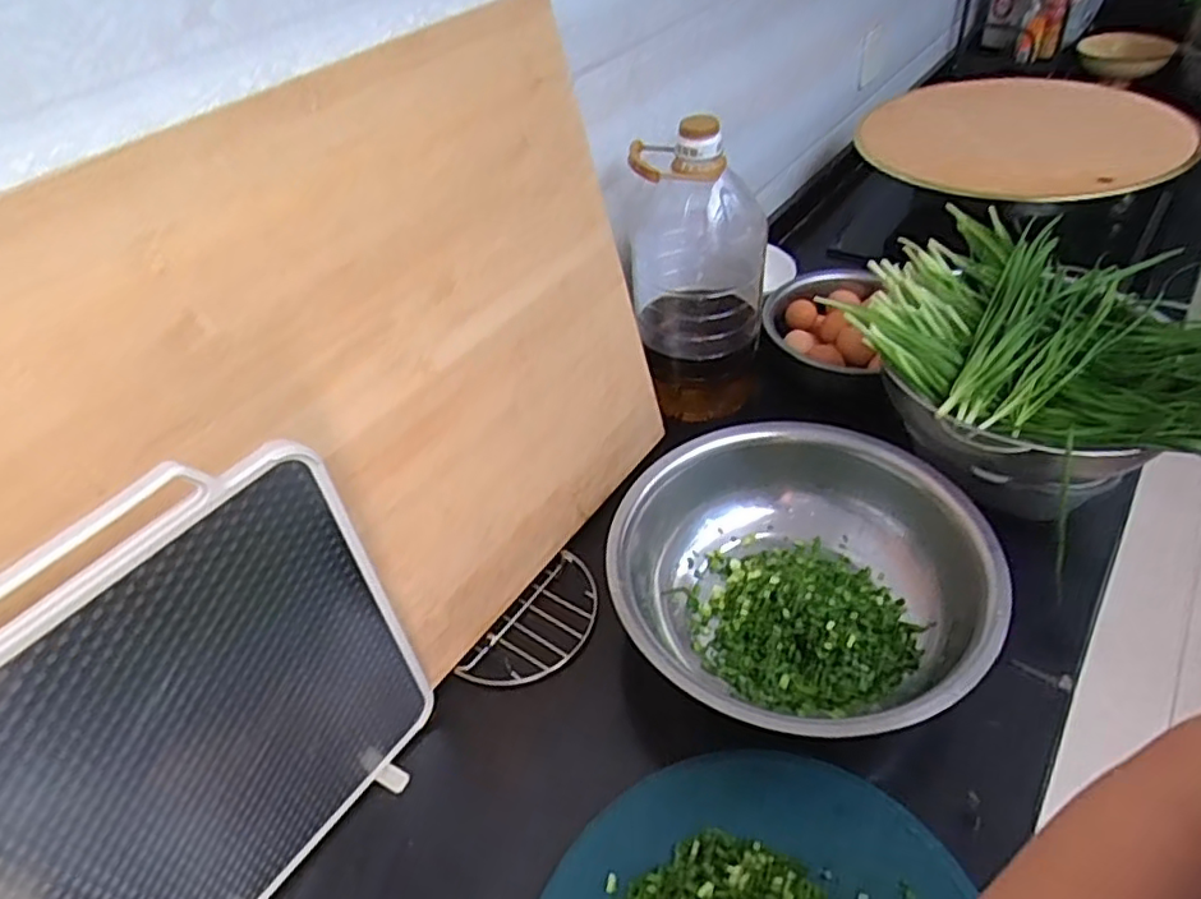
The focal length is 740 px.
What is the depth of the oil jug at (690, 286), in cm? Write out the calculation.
Opposite edges: (697, 113), (697, 422)
Actual size ≈ 36.9 cm
Size in pixels = 422 - 113 = 309 px
Distance from the camera = focal length · actual size / size in pixels = 740 · 36.9 / 309 = 88.4 cm
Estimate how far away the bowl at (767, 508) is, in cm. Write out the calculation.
Opposite edges: (606, 585), (1013, 585)
Actual size ≈ 38.7 cm
Size in pixels = 1013 - 606 = 407 px
Distance from the camera = focal length · actual size / size in pixels = 740 · 38.7 / 407 = 70.4 cm
